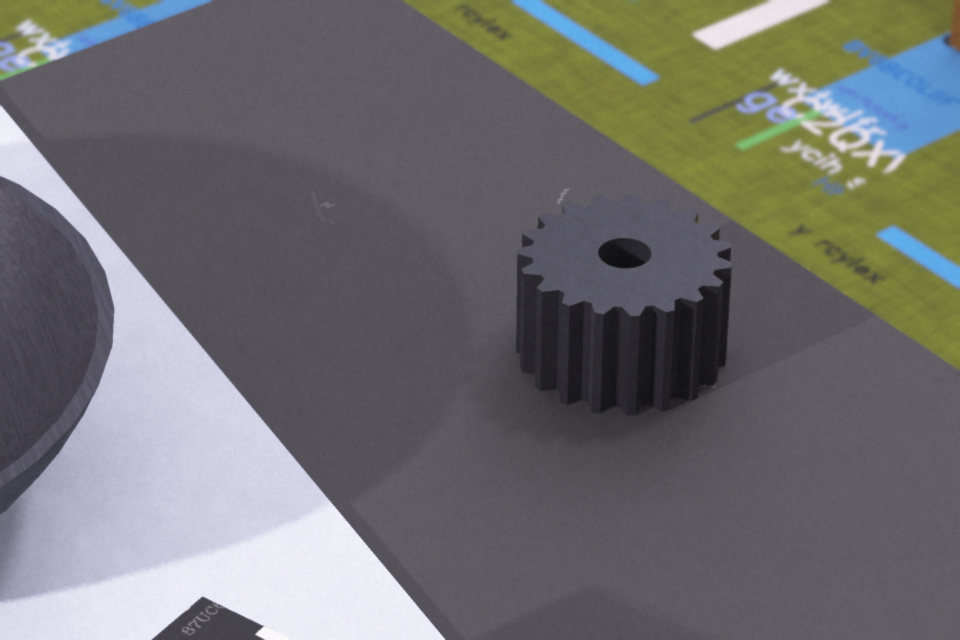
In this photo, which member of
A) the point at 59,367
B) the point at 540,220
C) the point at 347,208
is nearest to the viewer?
the point at 59,367

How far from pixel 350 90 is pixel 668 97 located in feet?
5.001

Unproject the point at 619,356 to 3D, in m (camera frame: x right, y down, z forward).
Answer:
(0.027, 0.007, 0.630)

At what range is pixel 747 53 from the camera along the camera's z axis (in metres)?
2.291

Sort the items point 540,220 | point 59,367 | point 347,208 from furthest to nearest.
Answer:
point 347,208 > point 540,220 > point 59,367

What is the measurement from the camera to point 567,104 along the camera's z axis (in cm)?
223.6

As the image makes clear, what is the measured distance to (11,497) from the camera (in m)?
0.567

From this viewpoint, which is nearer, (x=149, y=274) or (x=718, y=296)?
(x=718, y=296)

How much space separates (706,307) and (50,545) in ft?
0.439

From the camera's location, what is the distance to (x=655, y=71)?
227.1cm

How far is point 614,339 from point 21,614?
126mm

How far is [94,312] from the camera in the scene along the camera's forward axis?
601 mm

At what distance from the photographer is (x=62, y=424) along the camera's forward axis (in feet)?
1.876

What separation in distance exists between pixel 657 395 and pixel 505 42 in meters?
1.680

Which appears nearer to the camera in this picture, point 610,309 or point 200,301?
point 610,309

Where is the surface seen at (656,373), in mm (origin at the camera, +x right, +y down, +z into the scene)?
(34, 10, 632)

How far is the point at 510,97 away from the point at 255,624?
227 millimetres

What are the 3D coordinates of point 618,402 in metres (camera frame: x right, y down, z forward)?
(0.027, 0.016, 0.637)

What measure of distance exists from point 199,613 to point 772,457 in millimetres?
139

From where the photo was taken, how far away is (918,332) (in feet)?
6.638

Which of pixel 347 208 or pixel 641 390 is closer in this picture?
pixel 641 390

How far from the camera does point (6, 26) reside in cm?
231.7

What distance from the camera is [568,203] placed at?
25.67 inches
